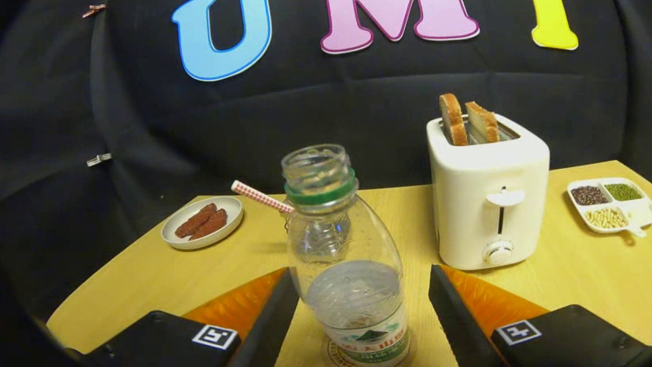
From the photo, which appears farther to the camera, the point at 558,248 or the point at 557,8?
the point at 557,8

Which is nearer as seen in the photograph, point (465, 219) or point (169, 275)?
point (465, 219)

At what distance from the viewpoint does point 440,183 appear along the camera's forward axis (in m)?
0.24

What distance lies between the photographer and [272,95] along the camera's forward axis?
1.919ft

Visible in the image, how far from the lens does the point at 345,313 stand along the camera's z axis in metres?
0.12

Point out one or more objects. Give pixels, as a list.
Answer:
- yellow wooden table [610,275]

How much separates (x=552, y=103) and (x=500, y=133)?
367 millimetres

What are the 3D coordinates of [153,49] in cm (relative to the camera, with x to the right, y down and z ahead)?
(-56.7, -45.2, 60.1)

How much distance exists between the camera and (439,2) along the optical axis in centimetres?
39.6

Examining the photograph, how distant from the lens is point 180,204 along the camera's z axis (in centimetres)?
83.7

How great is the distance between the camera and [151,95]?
67.6 cm

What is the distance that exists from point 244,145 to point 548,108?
2.522 feet

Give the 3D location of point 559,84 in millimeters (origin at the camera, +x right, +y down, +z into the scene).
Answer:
(536, -258, 400)

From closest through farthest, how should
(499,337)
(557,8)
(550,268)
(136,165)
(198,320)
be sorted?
(499,337), (198,320), (550,268), (557,8), (136,165)

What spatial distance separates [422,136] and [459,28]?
11.40 inches

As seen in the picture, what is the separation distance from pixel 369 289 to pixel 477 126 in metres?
0.27

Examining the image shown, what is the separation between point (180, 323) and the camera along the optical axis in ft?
0.25

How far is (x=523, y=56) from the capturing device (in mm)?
401
